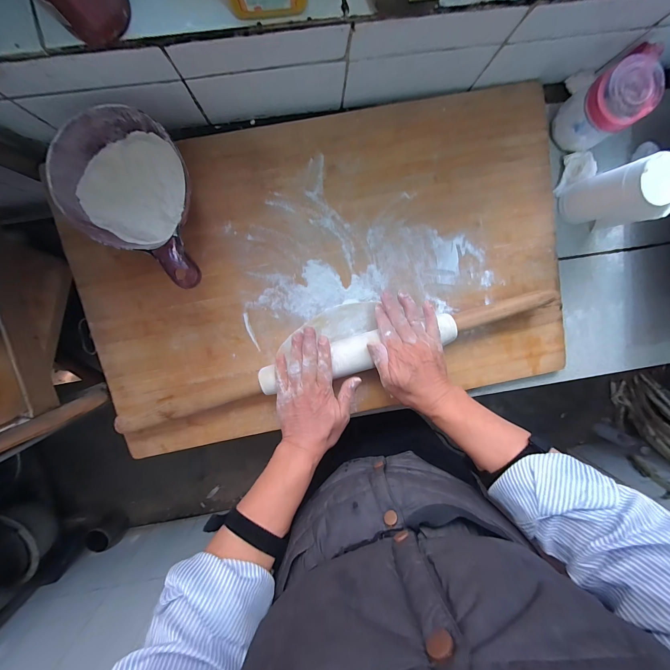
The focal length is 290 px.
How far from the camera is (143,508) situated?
1.277 m

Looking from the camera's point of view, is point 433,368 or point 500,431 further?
point 433,368

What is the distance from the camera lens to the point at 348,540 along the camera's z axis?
0.989 ft

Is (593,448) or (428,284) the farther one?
(593,448)

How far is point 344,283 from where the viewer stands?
0.474 meters

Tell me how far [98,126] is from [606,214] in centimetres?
70.7

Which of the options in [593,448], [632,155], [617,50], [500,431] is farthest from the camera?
[593,448]

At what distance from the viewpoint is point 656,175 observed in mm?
367

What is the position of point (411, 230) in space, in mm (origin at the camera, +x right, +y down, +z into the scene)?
(122, -168, 469)

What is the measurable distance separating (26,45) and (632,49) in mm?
725

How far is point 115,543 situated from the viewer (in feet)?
3.944

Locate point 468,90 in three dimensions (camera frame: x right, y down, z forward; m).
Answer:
(0.203, -0.373, 0.447)

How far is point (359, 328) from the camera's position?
18.80 inches

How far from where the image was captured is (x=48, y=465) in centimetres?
109.8

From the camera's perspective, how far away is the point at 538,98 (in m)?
0.455

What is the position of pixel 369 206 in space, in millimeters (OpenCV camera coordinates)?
(54, -201, 460)

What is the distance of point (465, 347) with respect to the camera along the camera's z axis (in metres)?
0.504

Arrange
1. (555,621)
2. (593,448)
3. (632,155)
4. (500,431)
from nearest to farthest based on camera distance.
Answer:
1. (555,621)
2. (500,431)
3. (632,155)
4. (593,448)

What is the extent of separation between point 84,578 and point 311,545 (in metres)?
1.396

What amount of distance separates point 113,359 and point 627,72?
824 millimetres

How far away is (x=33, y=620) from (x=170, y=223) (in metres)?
1.367

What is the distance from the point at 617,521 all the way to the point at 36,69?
2.422 feet

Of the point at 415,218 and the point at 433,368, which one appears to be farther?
the point at 415,218
